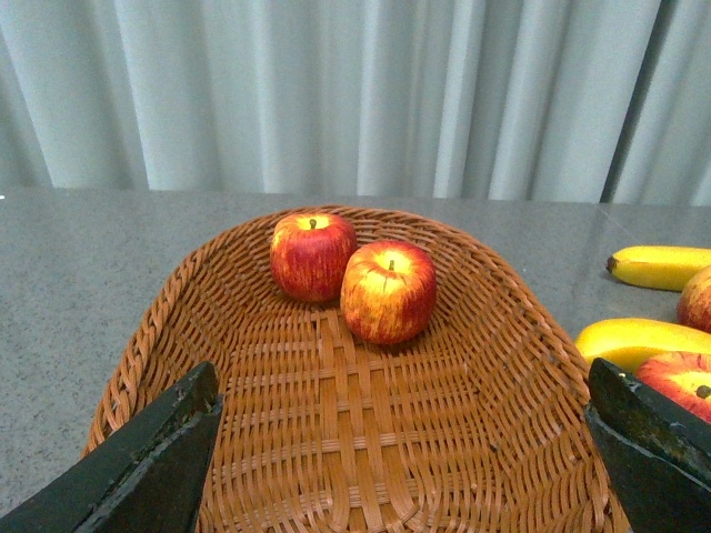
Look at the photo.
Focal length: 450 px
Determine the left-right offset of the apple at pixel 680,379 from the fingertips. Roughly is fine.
From here, 18 centimetres right.
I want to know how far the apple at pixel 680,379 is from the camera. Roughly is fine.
It's about 26 centimetres away.
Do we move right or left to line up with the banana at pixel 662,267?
Looks like right.
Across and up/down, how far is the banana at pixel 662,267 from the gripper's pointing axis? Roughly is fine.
It's 28 centimetres right and 13 centimetres down.
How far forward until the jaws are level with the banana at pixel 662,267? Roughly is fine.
It's 28 centimetres.
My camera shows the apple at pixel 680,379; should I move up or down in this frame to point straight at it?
Down in the wrist-cam view.
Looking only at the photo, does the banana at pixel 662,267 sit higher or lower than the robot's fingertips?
The banana at pixel 662,267 is higher in the photo.
